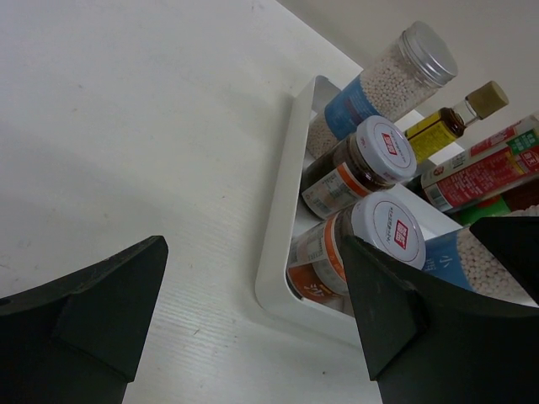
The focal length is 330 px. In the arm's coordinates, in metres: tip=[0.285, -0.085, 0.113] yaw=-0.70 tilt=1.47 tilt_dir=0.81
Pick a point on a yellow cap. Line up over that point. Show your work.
Yellow cap: at (489, 98)
Going straight down, the gripper lands at: (174, 299)
Gap right in the image ~ 0.224 m
Gap up in the image ~ 0.187 m
Image right, in the arm's axes = (cos(yaw), sin(yaw)) = (cos(-0.70), sin(-0.70)) = (0.765, -0.644)
Image up, in the arm's axes = (-sin(yaw), cos(yaw)) = (0.644, 0.765)
Move = gap right * image right + gap up * image up = 0.224 * (0.765, -0.644) + 0.187 * (0.644, 0.765) = (0.292, -0.001) m
Goal = tip + move = (0.285, -0.085) + (0.292, -0.001) = (0.577, -0.086) m
Distance to move = sqrt(0.292**2 + (-0.001)**2) = 0.292 m
Lined up before the move (within 0.02 m)? 0.292 >= 0.02, so no
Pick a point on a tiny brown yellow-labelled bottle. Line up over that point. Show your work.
Tiny brown yellow-labelled bottle: at (444, 126)
Going straight down, the gripper lands at: (174, 299)
Gap right in the image ~ 0.221 m
Gap up in the image ~ 0.188 m
Image right, in the arm's axes = (cos(yaw), sin(yaw)) = (cos(-0.70), sin(-0.70)) = (0.765, -0.644)
Image up, in the arm's axes = (-sin(yaw), cos(yaw)) = (0.644, 0.765)
Move = gap right * image right + gap up * image up = 0.221 * (0.765, -0.644) + 0.188 * (0.644, 0.765) = (0.290, 0.001) m
Goal = tip + move = (0.285, -0.085) + (0.290, 0.001) = (0.575, -0.084) m
Distance to move = sqrt(0.290**2 + 0.001**2) = 0.290 m
Lined up before the move (within 0.02 m)? 0.290 >= 0.02, so no
